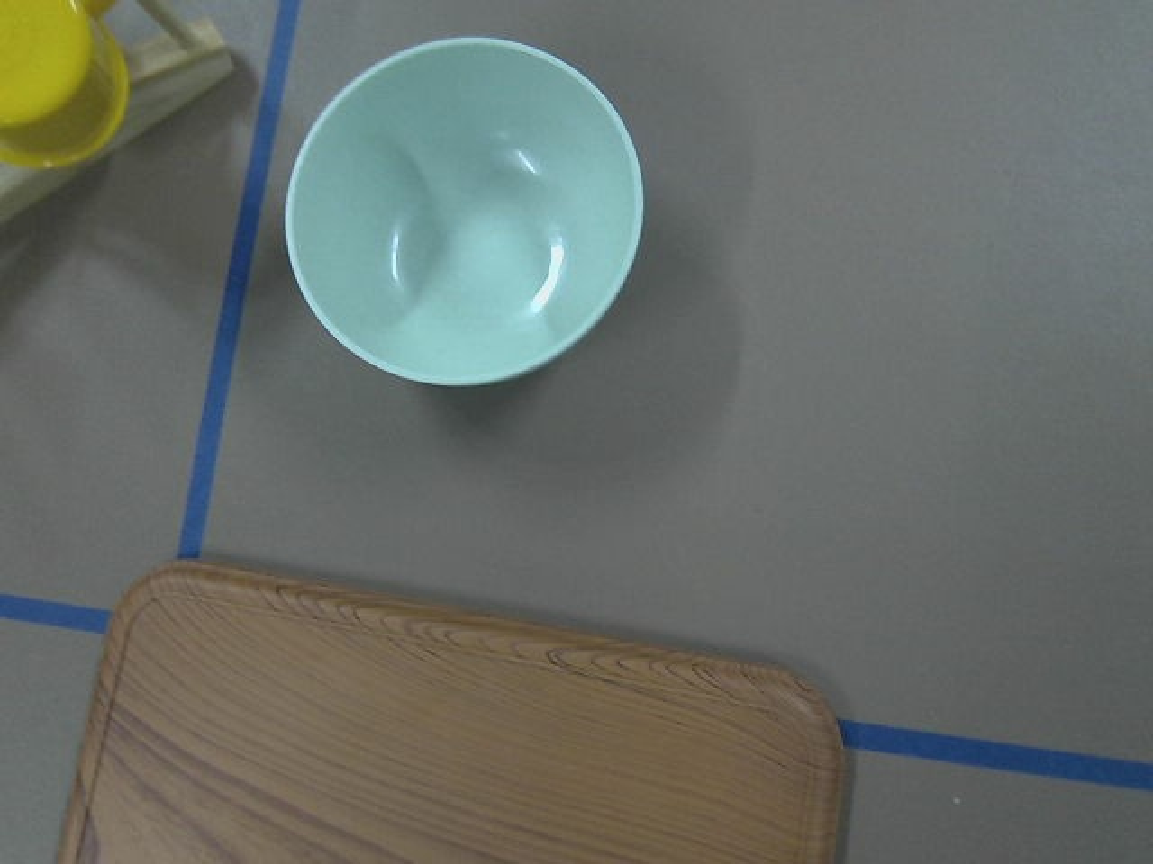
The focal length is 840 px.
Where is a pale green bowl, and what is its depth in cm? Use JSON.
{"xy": [465, 202], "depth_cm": 36.3}
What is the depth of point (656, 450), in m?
0.348
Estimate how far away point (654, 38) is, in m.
0.379
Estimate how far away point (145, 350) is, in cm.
37.8
